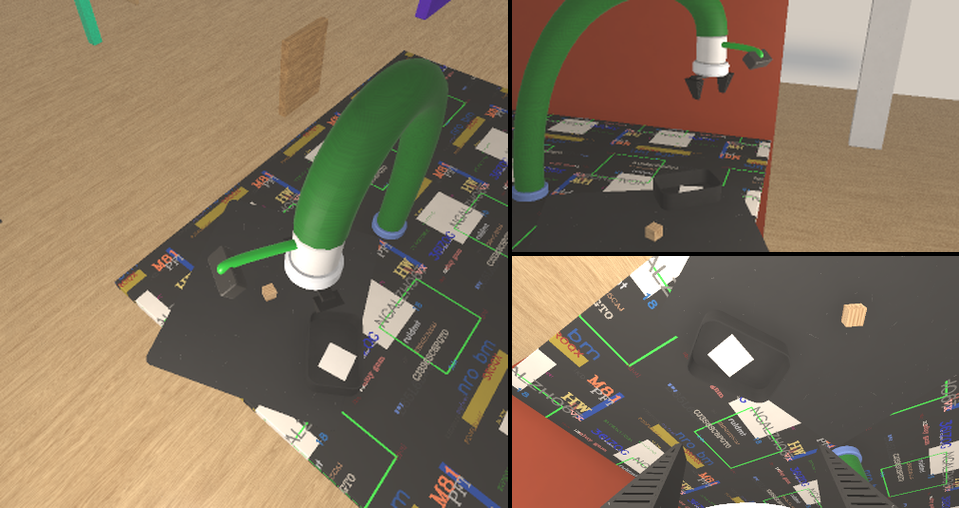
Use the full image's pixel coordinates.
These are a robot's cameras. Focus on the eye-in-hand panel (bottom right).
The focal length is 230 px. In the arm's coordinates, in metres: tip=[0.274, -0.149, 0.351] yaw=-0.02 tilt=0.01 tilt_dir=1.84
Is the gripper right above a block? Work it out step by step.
Block: pixel (854, 315)
Going straight down, the gripper lands at: (751, 310)
Error right in the picture ≈ 0.165 m
Error up in the picture ≈ -0.001 m
Picture right, in the arm's axes = (cos(yaw), sin(yaw)) = (cos(-0.02), sin(-0.02)) = (1.000, -0.020)
Picture up, in the arm's axes = (-sin(yaw), cos(yaw)) = (0.020, 1.000)
Move = error right × picture right + error up × picture up = 0.165 × (1.000, -0.020) + (-0.001) × (0.020, 1.000) = (0.165, -0.004) m
New position = tip + move = (0.274, -0.149) + (0.165, -0.004) = (0.439, -0.153) m
Distance to move = √(0.165² + (-0.004)²) = 0.165 m
Lined up (within 0.02 m)? 0.165 ≥ 0.02, so no
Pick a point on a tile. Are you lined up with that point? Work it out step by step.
Tile: pixel (730, 356)
Going straight down, the gripper lands at: (751, 310)
Error right in the picture ≈ -0.038 m
Error up in the picture ≈ -0.083 m
Picture right, in the arm's axes = (cos(yaw), sin(yaw)) = (cos(-0.02), sin(-0.02)) = (1.000, -0.020)
Picture up, in the arm's axes = (-sin(yaw), cos(yaw)) = (0.020, 1.000)
Move = error right × picture right + error up × picture up = -0.038 × (1.000, -0.020) + (-0.083) × (0.020, 1.000) = (-0.040, -0.082) m
New position = tip + move = (0.274, -0.149) + (-0.040, -0.082) = (0.234, -0.231) m
Distance to move = √((-0.040)² + (-0.082)²) = 0.091 m
Lined up (within 0.02 m)? 0.091 ≥ 0.02, so no
